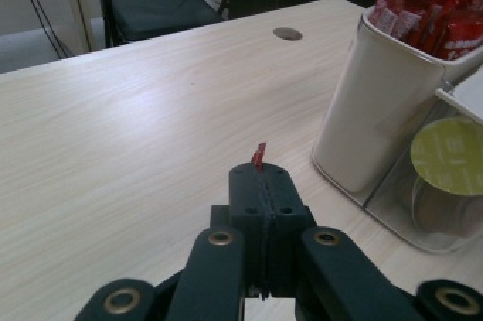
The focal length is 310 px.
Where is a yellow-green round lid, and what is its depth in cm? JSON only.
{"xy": [465, 160], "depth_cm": 18.7}
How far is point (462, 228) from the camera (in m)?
0.218
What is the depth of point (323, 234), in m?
0.074
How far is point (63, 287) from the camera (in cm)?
20.1
